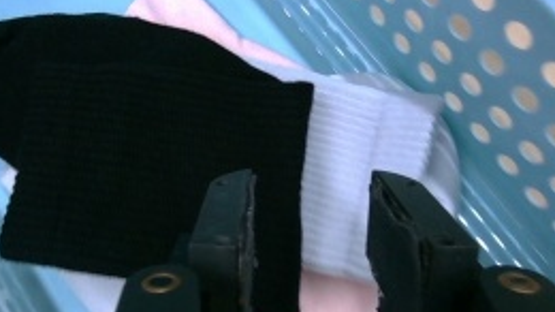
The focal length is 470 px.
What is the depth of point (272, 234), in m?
0.147
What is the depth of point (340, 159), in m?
0.166
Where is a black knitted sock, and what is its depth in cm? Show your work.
Pixel: (116, 105)
Edge pixels: (92, 270), (160, 25)
Size in the image = √((160 - 92)² + (270 - 25)²) = 254 px
True size ≈ 9.4 cm
Depth = focal length · true size / size in the image = 470 · 9.4 / 254 = 17.4 cm
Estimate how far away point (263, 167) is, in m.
0.150
